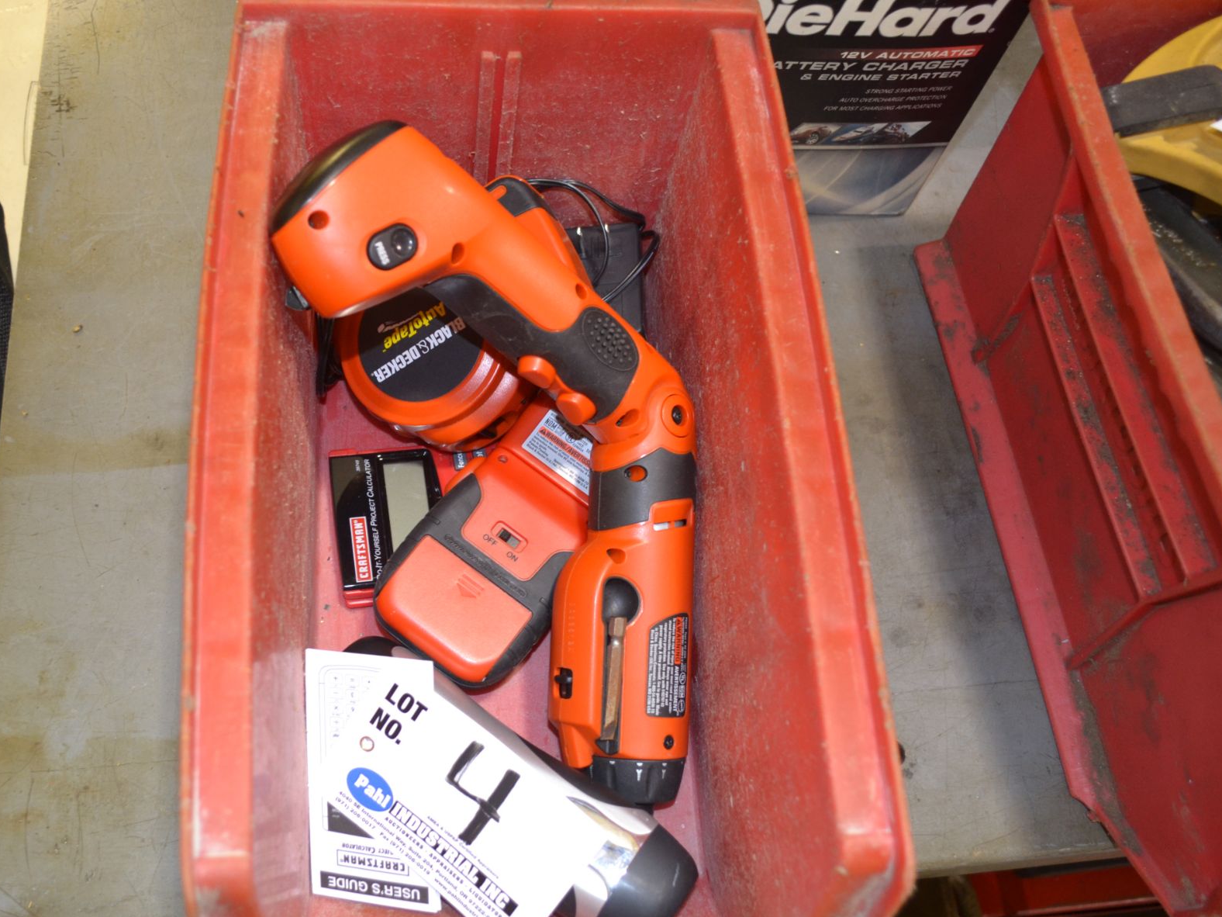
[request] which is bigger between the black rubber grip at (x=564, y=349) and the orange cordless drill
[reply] The orange cordless drill.
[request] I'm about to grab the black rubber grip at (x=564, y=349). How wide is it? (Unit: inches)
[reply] 1.3 in.
